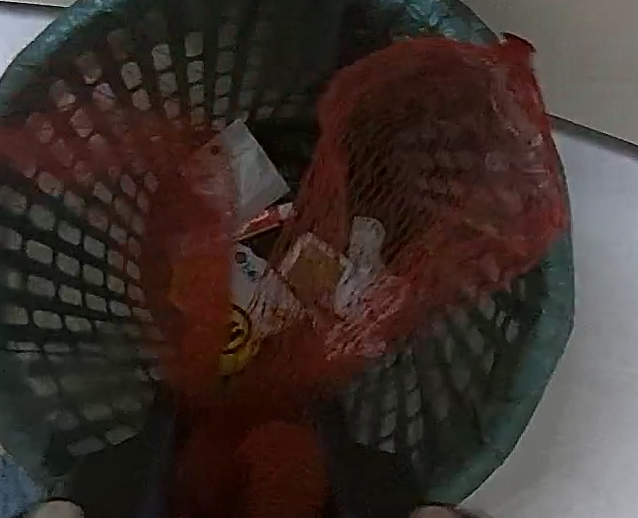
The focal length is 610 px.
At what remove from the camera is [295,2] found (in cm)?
25.8

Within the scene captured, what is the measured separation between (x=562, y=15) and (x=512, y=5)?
2.3 cm

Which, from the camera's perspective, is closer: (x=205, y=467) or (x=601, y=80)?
(x=205, y=467)

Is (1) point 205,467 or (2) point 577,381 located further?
(2) point 577,381

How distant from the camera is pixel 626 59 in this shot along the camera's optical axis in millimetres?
263

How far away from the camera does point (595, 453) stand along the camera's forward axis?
48.8 cm

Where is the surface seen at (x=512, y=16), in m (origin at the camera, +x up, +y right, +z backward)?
(0.112, 0.093, -0.260)

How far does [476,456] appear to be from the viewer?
0.258 meters

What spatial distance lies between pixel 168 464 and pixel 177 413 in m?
0.018

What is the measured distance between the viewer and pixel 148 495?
0.090 metres

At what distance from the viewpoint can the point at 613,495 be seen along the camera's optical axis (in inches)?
19.30

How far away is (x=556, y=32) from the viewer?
26.2 cm

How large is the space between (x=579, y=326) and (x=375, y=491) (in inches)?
17.40

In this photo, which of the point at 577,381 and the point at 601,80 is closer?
the point at 601,80

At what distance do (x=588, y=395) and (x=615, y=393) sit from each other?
2.8cm

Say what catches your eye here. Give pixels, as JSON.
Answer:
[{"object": "red net bag", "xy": [436, 162]}]

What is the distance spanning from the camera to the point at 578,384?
1.593 feet

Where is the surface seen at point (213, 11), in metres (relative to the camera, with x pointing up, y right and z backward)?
(0.115, -0.047, -0.264)
